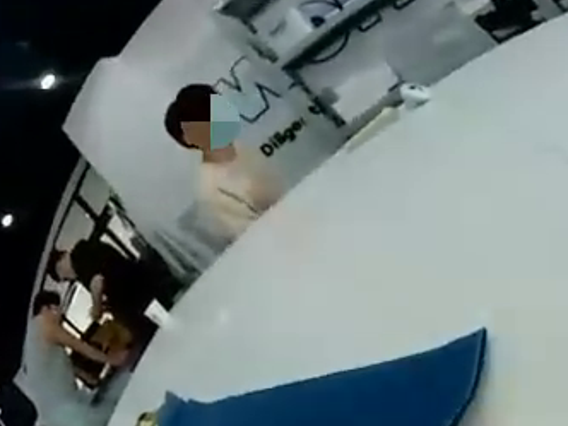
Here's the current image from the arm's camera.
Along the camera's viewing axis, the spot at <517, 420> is 0.091 m out.
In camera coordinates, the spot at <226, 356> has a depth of 0.399 m.
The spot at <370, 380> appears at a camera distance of 0.169 m.
